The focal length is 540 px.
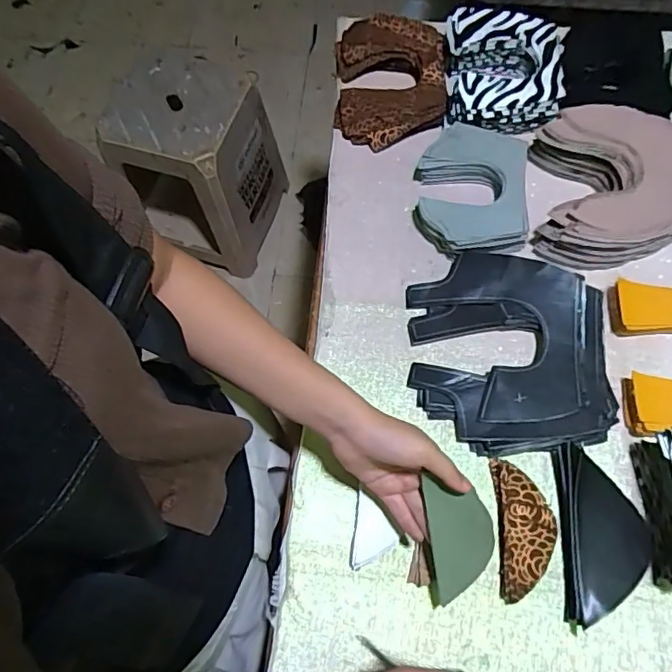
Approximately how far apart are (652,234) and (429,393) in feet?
0.928

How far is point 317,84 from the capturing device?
1581mm

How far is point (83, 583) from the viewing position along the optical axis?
10.11 inches

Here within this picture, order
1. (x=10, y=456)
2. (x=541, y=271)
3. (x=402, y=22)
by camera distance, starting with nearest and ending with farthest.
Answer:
1. (x=10, y=456)
2. (x=541, y=271)
3. (x=402, y=22)

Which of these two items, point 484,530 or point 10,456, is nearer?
point 10,456

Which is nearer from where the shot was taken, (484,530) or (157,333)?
(157,333)

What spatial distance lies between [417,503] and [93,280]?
1.037 ft

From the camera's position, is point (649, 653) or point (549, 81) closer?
point (649, 653)

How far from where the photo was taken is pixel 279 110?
5.201ft

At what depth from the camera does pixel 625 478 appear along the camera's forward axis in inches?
20.15

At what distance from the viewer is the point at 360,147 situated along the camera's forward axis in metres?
0.668

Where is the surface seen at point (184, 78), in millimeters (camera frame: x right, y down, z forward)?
(-323, -549, 1146)

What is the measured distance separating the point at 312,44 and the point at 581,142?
4.406ft

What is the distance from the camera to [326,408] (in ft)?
1.409

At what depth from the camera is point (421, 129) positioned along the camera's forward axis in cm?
66.6

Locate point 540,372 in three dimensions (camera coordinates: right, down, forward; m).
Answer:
(0.200, 0.036, 0.525)

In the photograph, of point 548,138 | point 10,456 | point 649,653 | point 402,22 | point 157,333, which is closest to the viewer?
point 10,456

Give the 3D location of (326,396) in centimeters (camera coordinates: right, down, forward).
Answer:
(-0.8, 4.8, 42.9)

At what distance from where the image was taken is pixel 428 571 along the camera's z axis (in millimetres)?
473

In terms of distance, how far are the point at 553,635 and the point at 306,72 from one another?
1600mm

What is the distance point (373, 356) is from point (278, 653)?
288mm

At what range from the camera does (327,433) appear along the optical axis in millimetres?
437

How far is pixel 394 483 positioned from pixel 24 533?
1.004 ft
